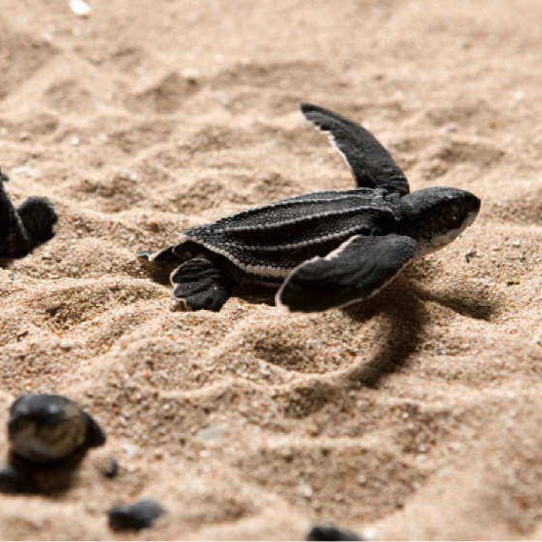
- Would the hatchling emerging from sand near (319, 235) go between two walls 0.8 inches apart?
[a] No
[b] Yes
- [a]
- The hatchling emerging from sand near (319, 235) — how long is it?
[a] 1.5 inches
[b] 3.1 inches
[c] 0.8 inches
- [b]
